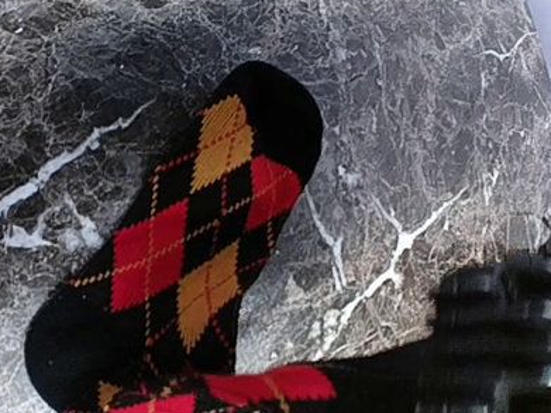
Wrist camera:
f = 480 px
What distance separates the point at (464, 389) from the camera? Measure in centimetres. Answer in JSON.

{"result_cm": 6.8}

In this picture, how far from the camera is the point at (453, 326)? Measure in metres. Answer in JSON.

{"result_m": 0.075}

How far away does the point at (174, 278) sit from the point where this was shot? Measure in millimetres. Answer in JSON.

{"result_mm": 214}

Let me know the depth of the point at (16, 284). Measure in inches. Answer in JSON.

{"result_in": 6.9}

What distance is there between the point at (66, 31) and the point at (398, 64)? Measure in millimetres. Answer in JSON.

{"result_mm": 237}

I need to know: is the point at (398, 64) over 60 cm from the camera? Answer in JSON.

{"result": false}

